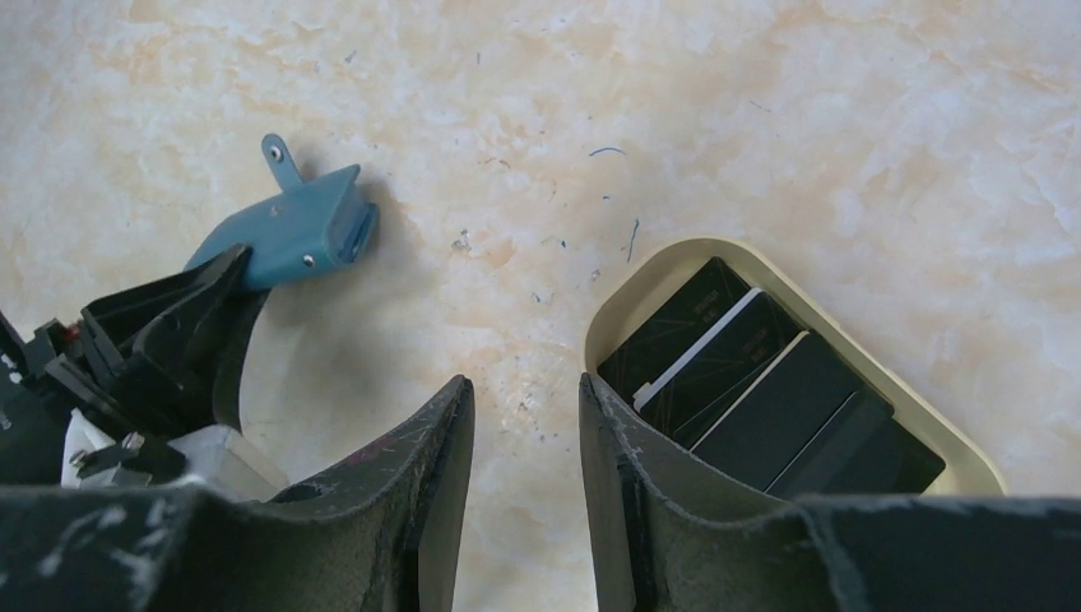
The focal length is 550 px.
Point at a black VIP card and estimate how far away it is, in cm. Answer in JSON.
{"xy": [714, 287], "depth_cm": 27.8}
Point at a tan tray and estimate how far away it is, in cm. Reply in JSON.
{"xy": [970, 477], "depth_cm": 23.8}
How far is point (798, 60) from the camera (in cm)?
29.9
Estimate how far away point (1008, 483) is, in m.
0.253
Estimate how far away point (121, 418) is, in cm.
21.3
